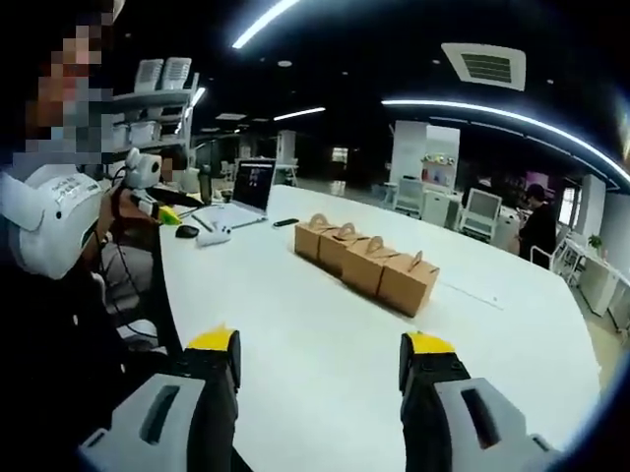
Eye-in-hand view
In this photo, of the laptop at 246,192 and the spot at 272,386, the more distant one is the laptop at 246,192.
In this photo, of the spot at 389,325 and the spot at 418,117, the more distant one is the spot at 418,117.
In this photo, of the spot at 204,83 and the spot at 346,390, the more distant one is the spot at 204,83.
